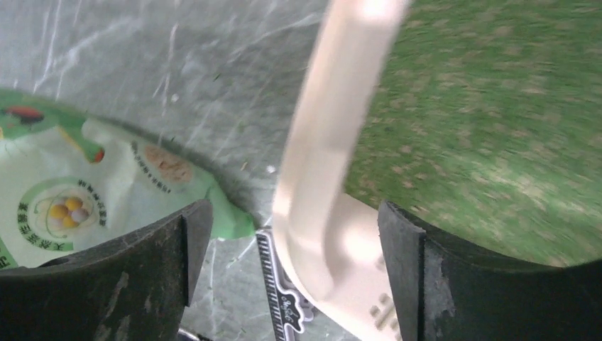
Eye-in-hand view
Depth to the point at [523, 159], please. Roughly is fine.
Looks like 21 cm.

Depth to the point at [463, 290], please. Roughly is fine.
Looks like 7 cm.

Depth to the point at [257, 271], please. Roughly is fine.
Looks like 31 cm.

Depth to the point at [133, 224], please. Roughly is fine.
Looks like 19 cm.

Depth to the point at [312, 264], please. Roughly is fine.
Looks like 18 cm.

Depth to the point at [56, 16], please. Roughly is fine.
Looks like 30 cm.

